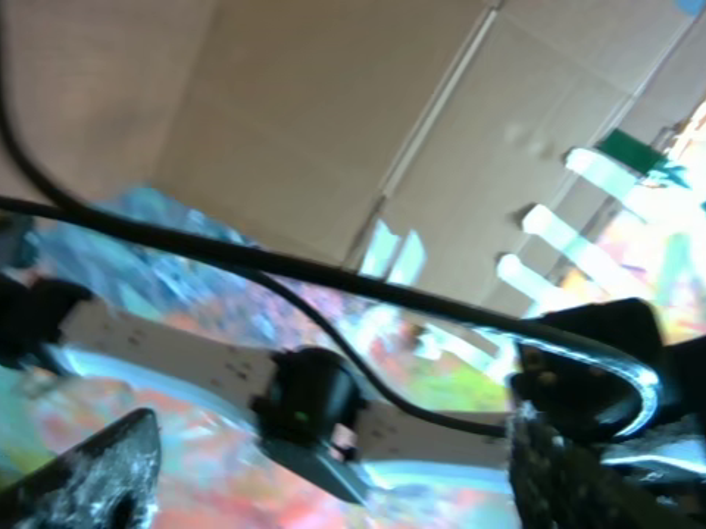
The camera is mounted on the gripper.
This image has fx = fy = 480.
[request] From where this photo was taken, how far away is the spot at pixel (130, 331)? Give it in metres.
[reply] The camera is 0.403 metres from the spot at pixel (130, 331).
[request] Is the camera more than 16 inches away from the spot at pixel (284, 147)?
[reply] Yes
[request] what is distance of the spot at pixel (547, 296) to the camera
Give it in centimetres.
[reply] 105.2 centimetres or so.
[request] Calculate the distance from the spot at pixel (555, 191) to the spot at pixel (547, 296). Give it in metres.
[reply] Estimated: 0.235 metres.
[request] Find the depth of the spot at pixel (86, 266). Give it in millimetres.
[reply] Its depth is about 1051 millimetres.
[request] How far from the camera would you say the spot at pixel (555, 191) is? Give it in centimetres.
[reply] Roughly 95.8 centimetres from the viewpoint.
